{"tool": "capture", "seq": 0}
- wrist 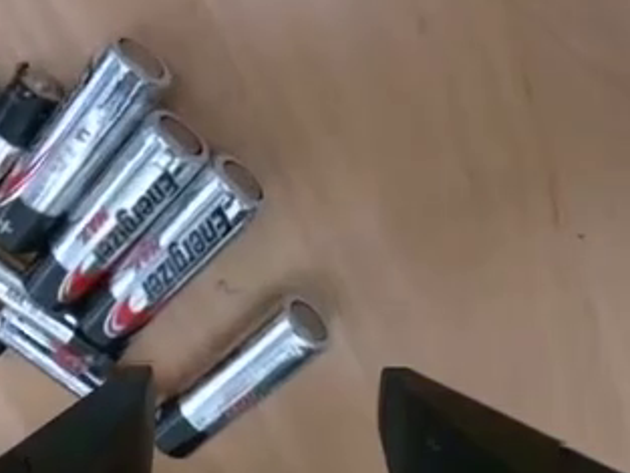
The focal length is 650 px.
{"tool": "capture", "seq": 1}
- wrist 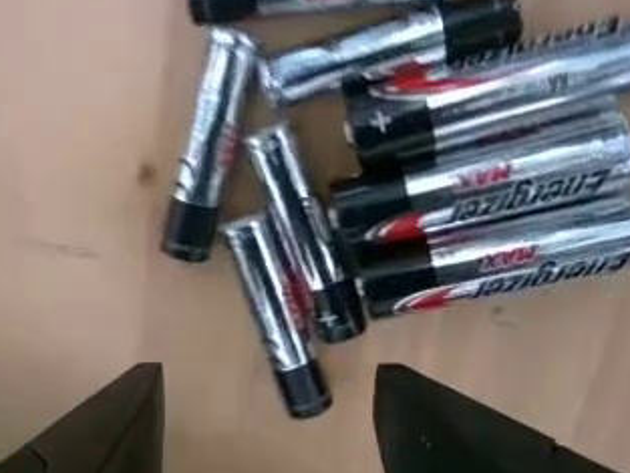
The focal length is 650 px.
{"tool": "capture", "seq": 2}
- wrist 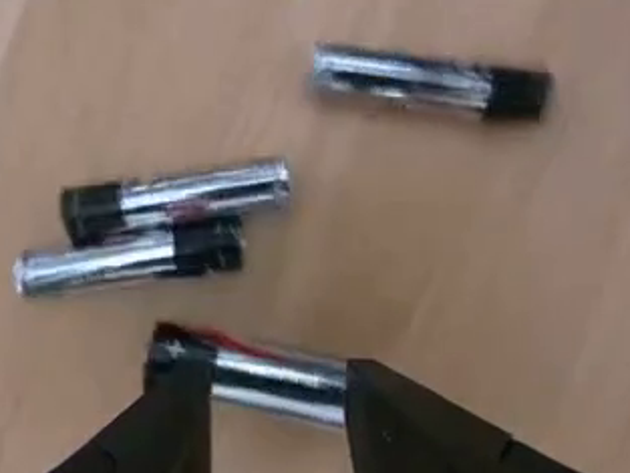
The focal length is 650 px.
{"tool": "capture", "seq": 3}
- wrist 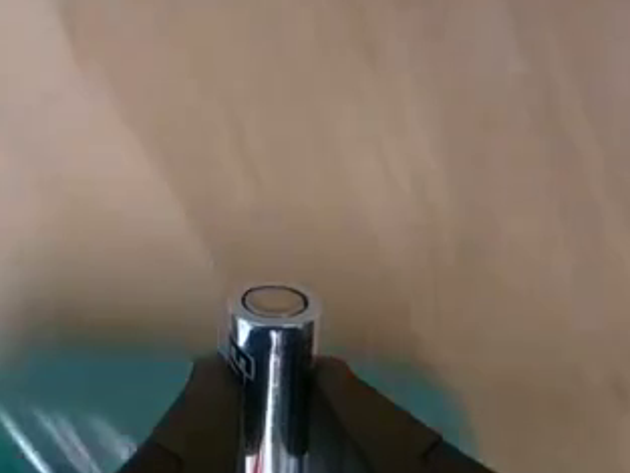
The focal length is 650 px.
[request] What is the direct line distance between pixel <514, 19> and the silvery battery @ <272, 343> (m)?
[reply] 0.093
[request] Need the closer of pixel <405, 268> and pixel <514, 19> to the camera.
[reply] pixel <514, 19>
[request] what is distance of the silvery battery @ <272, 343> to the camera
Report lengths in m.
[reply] 0.094
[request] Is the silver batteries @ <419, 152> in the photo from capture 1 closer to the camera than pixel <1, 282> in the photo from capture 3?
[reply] Yes.
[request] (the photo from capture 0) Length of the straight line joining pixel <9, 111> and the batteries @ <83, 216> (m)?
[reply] 0.024
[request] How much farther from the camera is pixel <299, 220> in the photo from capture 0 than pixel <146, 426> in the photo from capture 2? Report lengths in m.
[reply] 0.056
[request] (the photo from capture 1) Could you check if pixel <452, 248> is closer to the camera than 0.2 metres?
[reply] Yes.
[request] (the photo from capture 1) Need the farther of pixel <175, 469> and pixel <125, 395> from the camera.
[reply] pixel <175, 469>
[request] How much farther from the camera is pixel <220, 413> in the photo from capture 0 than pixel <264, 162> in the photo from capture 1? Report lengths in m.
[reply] 0.022
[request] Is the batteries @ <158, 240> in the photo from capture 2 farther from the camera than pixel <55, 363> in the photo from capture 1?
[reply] No.
